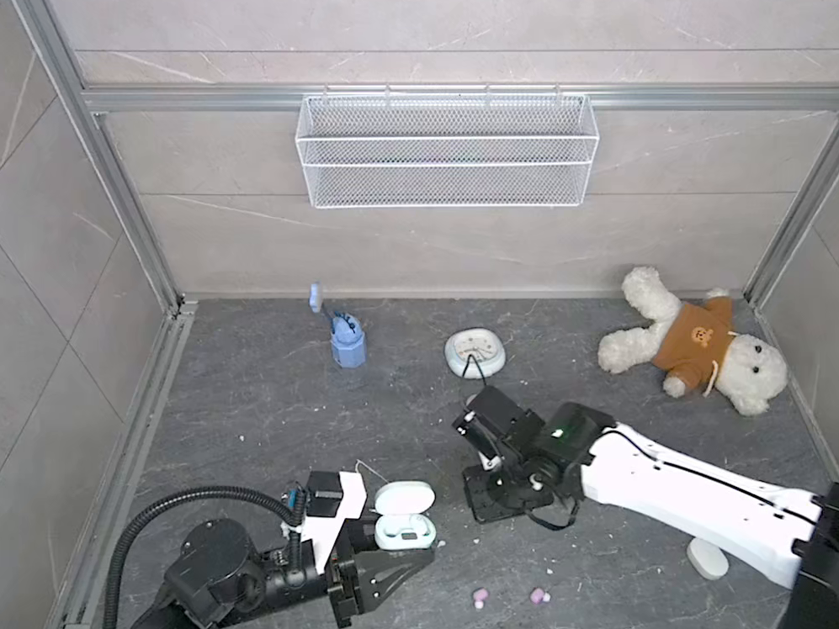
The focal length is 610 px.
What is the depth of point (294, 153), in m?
0.876
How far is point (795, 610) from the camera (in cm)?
45.9
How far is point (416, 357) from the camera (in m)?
1.140
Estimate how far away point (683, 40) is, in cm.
88.4
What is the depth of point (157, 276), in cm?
120.2
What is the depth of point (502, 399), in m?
0.641
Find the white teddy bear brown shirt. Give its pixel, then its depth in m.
(699, 342), 1.057 m
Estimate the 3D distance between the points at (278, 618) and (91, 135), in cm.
78.3
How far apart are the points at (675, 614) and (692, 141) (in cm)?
73.8
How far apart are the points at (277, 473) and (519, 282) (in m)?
0.599
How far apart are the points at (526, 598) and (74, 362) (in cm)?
76.7
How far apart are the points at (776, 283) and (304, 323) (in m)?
0.936
